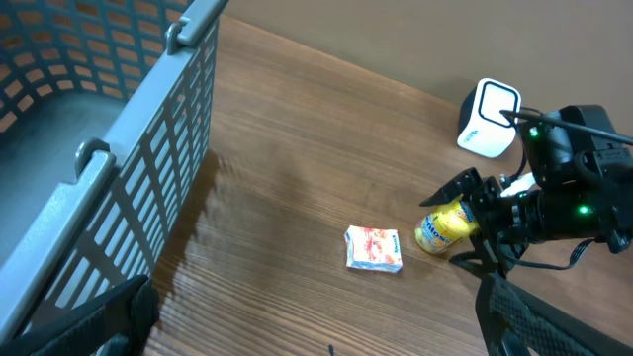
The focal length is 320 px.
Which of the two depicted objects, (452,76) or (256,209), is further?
(452,76)

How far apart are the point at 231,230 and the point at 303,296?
12.6cm

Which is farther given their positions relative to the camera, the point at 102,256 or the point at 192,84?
the point at 192,84

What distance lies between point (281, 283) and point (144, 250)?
17.6 cm

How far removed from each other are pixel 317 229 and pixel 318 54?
398 millimetres

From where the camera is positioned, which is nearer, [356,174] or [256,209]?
[256,209]

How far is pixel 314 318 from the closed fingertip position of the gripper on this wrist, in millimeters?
326

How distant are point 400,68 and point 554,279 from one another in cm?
47.4

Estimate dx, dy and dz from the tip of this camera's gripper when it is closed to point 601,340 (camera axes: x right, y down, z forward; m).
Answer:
(0.054, -0.004, -0.036)

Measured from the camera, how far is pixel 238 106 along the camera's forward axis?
0.55 metres

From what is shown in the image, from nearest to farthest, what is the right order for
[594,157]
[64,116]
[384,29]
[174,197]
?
[594,157], [174,197], [64,116], [384,29]

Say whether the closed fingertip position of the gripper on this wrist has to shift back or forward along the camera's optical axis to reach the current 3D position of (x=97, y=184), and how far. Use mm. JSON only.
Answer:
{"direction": "forward", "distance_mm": 43}

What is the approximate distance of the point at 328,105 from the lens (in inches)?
23.57

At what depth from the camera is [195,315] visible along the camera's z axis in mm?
364

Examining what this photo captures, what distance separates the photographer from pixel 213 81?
0.35 meters

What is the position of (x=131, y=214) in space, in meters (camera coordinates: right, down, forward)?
(-0.132, 0.025, 0.226)

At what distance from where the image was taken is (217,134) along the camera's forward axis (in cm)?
50.6

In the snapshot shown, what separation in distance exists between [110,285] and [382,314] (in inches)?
12.28

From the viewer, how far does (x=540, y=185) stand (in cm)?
32.5

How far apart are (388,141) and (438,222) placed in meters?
0.20

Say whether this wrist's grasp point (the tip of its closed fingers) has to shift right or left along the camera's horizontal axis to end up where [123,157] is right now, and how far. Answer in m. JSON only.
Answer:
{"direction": "left", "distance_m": 0.092}

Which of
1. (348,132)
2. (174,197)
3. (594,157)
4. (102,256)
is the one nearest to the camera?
(102,256)

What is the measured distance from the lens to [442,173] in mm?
567

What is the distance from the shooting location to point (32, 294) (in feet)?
0.37

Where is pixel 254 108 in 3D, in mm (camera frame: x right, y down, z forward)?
(-108, -121, 553)

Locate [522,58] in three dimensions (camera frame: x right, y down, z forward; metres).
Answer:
(0.384, -0.224, 0.593)

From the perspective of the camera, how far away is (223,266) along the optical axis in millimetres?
400
